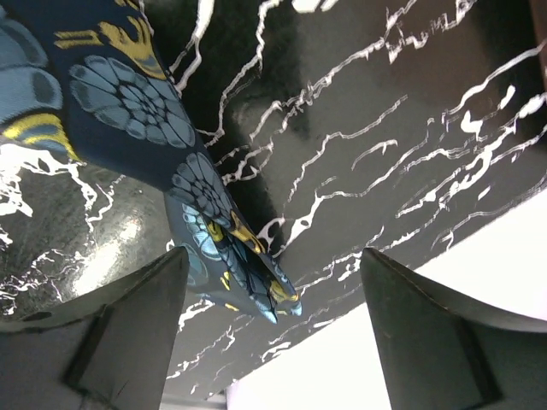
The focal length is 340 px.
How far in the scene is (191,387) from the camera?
34.5cm

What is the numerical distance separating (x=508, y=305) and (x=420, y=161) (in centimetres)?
14.8

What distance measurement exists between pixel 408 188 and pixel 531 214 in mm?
119

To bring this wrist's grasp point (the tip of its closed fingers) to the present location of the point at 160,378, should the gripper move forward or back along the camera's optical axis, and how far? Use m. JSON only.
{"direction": "back", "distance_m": 0.034}

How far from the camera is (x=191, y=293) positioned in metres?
0.23

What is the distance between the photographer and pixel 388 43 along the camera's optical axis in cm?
14.3

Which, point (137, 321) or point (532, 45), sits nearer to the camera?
point (137, 321)

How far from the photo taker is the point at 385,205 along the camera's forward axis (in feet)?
0.69

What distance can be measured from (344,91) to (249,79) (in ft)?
0.15

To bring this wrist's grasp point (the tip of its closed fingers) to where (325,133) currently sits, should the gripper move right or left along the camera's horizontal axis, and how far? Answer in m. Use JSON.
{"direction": "right", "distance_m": 0.026}

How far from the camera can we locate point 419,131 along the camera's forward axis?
17.7cm

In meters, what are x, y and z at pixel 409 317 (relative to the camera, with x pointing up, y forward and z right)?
(-0.031, 0.094, 0.038)

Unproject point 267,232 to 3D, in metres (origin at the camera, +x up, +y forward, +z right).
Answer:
(-0.015, 0.208, -0.006)

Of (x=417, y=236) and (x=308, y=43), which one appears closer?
(x=308, y=43)

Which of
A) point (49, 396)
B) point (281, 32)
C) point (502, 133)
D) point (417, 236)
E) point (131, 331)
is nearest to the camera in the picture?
point (49, 396)

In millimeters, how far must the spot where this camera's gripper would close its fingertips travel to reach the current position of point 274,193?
47

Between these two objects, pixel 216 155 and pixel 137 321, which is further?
pixel 216 155

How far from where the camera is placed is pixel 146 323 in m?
0.10

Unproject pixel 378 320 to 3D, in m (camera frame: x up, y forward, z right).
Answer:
(-0.041, 0.123, 0.037)

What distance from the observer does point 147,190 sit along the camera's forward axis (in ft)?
0.56

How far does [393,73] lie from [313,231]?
0.341ft

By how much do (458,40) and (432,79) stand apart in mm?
19

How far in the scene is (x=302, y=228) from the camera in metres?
0.21

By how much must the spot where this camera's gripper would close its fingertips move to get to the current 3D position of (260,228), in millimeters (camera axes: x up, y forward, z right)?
(7, 55, -8)

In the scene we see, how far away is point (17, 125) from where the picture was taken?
0.08 metres

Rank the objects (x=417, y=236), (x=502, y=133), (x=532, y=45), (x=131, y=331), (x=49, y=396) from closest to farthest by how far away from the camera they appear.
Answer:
(x=49, y=396) → (x=131, y=331) → (x=532, y=45) → (x=502, y=133) → (x=417, y=236)

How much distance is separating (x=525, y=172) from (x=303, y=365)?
268 mm
